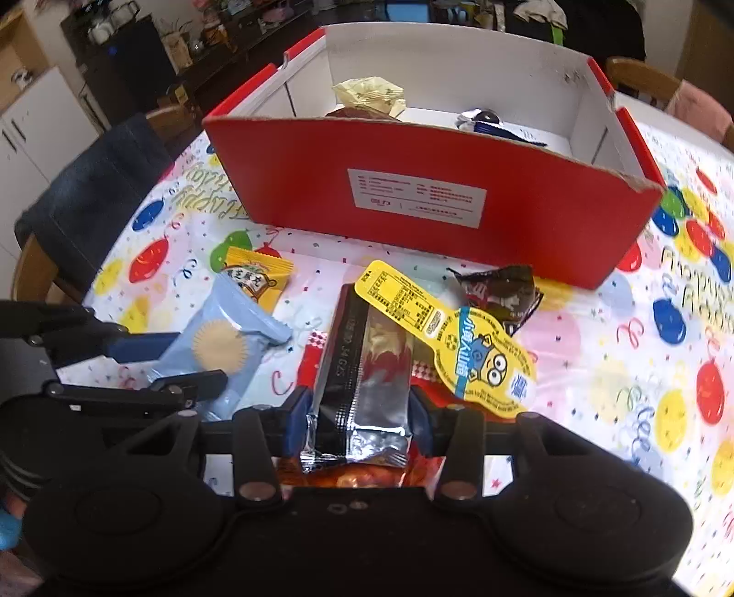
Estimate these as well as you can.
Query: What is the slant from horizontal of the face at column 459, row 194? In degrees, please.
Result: 87°.
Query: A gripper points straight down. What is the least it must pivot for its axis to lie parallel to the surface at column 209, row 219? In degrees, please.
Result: 90°.
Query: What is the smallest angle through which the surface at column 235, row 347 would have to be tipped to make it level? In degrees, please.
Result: 39°.
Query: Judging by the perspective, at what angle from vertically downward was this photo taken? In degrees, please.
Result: 30°.
